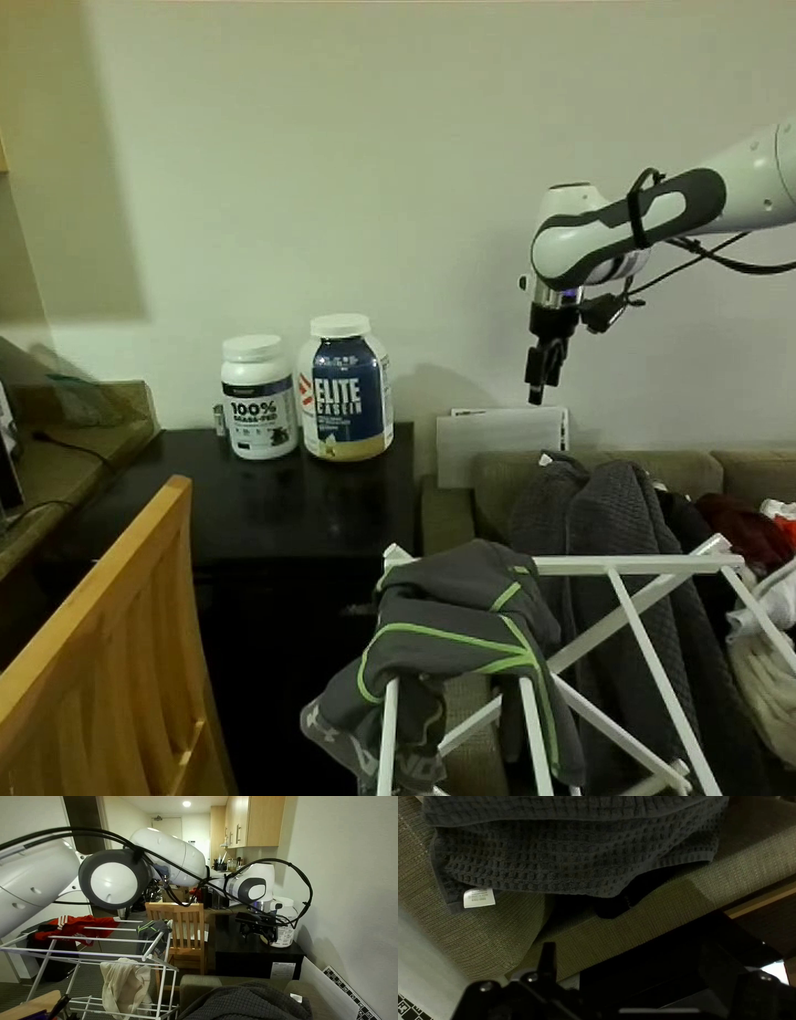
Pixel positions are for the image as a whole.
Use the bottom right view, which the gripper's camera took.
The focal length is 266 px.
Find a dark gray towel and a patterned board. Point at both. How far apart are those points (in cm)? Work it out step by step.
Dark gray towel: at (561, 861), depth ~ 33.4 cm
Patterned board: at (398, 945), depth ~ 43.2 cm
Difference in the image plane ~ 29.2 cm
Depth difference = 43.2 - 33.4 = 9.8 cm
Total distance = sqrt(difference in the image plane**2 + depth difference**2) = sqrt(29.2**2 + 9.8**2) = 30.8 cm
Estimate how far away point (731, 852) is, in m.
0.503
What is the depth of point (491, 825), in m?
0.344
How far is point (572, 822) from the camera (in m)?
0.322
